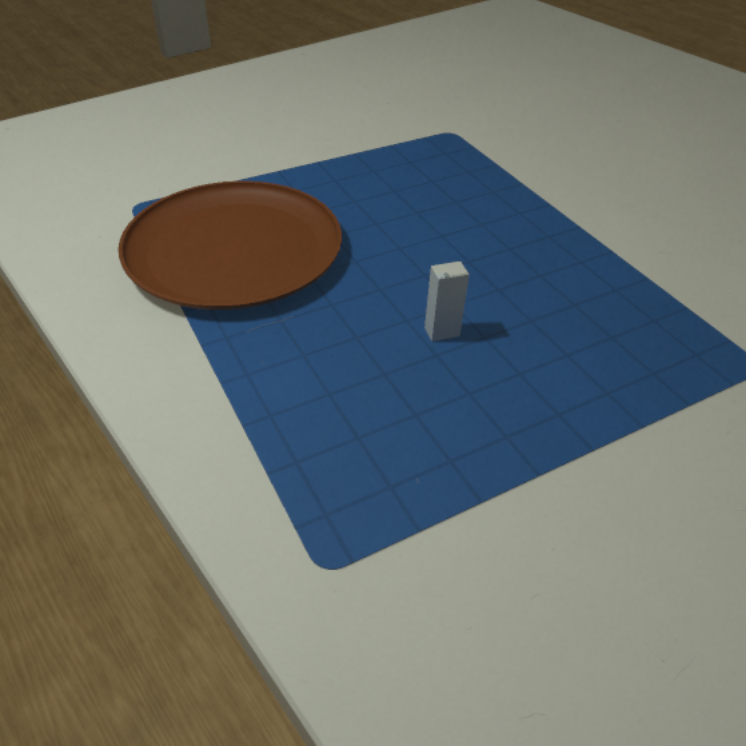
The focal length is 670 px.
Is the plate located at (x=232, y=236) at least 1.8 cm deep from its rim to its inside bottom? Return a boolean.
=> false
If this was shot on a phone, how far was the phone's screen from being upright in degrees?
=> 45
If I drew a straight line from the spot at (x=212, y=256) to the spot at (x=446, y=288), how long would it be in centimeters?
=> 18.3
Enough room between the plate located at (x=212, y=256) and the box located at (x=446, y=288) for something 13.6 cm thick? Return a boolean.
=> false
